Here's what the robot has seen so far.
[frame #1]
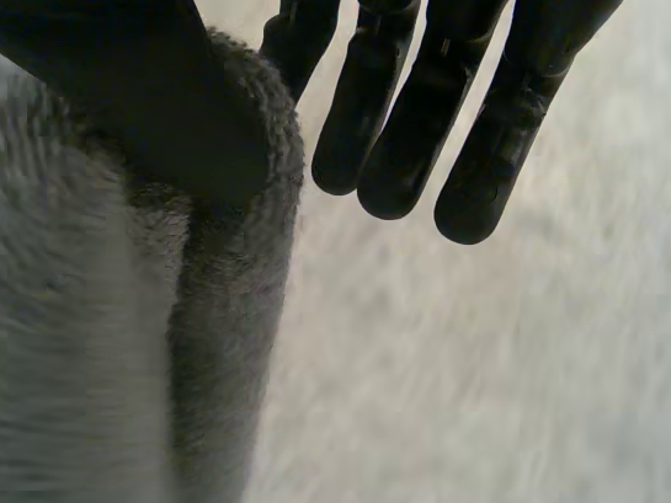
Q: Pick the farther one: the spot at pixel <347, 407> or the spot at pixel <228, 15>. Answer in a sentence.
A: Comparing how far the spot at pixel <347, 407> and the spot at pixel <228, 15> are from the camera, the farther is the spot at pixel <228, 15>.
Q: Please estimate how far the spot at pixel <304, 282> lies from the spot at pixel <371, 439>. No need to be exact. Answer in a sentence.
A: The Euclidean distance from the spot at pixel <304, 282> to the spot at pixel <371, 439> measures 18 cm.
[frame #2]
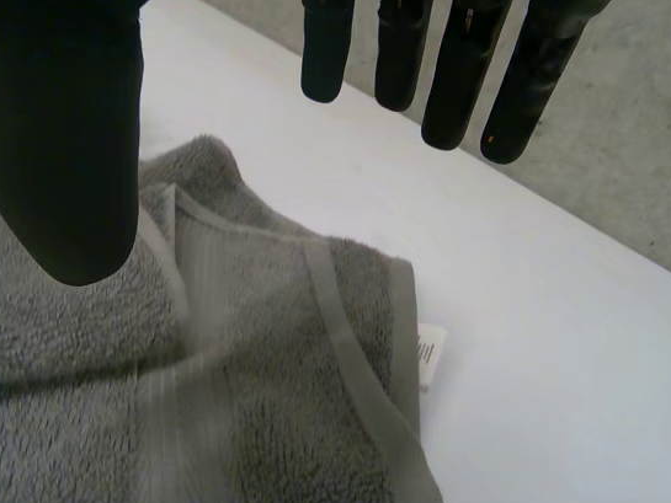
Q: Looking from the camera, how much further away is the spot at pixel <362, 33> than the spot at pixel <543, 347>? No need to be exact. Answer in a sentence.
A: The camera's distance to the spot at pixel <362, 33> is greater than its distance to the spot at pixel <543, 347> by 26 cm.
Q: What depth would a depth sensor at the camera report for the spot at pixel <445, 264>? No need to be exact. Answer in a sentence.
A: The depth at the spot at pixel <445, 264> is 47 cm.
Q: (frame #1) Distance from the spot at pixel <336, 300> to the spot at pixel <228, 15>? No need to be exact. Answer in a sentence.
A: From the spot at pixel <228, 15> to the spot at pixel <336, 300> it is 48 cm.
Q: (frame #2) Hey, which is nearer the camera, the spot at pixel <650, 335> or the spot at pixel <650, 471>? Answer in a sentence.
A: Checking the spot at pixel <650, 335> against the spot at pixel <650, 471>, the one with less depth is the spot at pixel <650, 471>.
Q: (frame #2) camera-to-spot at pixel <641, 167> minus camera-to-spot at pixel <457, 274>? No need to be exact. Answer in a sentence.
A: The additional distance from the camera to the spot at pixel <641, 167>, beyond the spot at pixel <457, 274>, is 10 cm.
